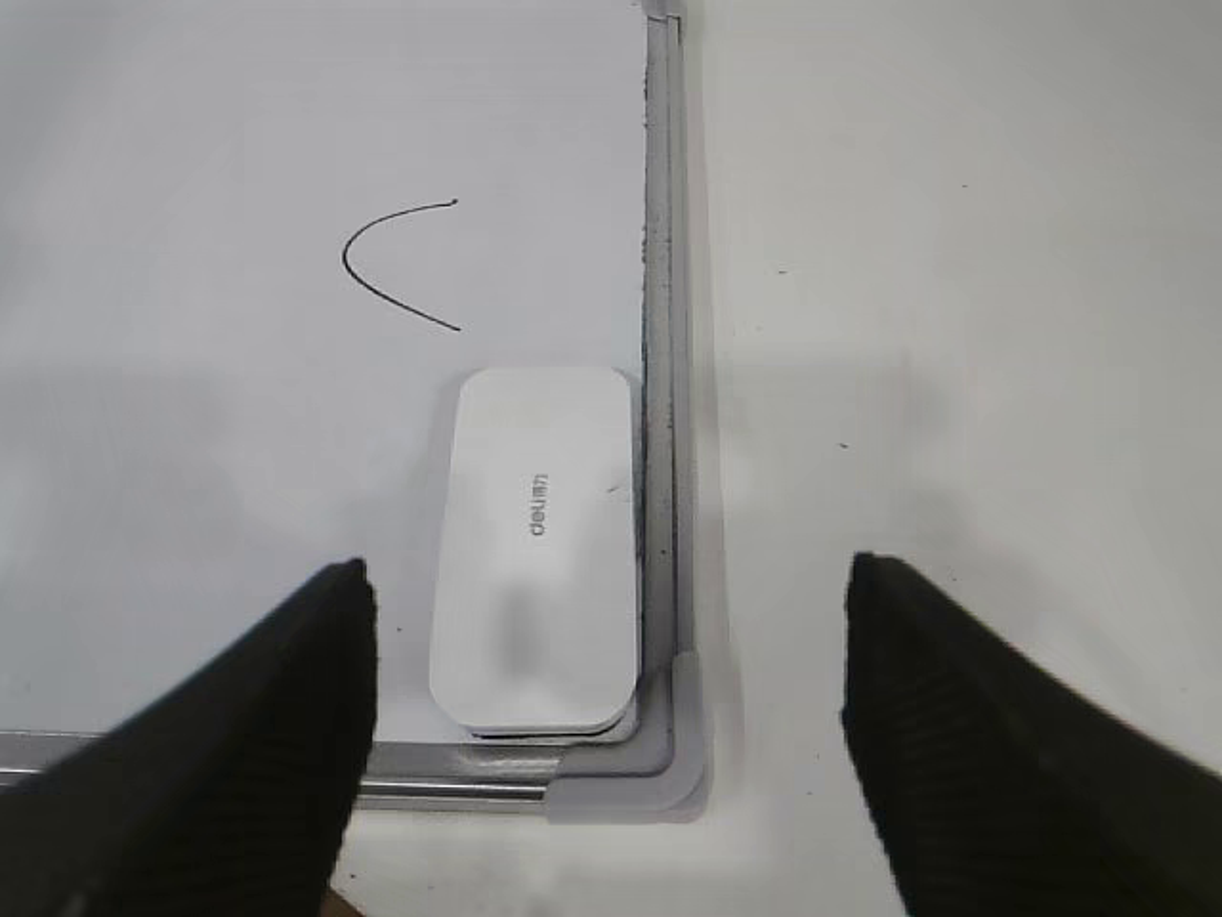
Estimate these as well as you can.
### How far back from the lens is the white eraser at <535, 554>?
28 cm.

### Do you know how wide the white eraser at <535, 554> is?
6 cm.

